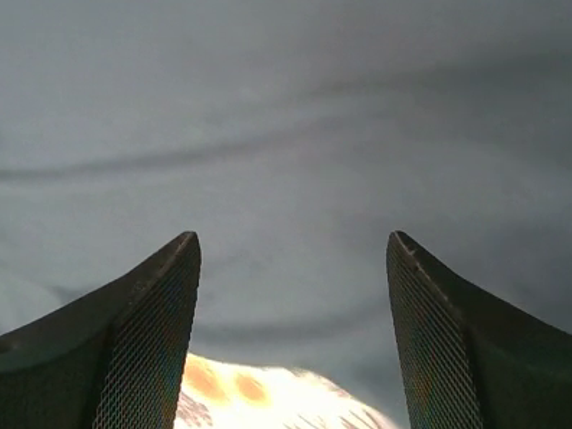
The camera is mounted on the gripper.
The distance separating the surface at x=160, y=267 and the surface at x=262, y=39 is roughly 11.4cm.
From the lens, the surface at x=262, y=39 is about 20.2cm away.
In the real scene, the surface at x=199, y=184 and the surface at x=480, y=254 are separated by 13.0cm, point to point.
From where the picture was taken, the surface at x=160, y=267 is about 11.8cm away.
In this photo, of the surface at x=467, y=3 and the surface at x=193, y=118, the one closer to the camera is the surface at x=467, y=3.
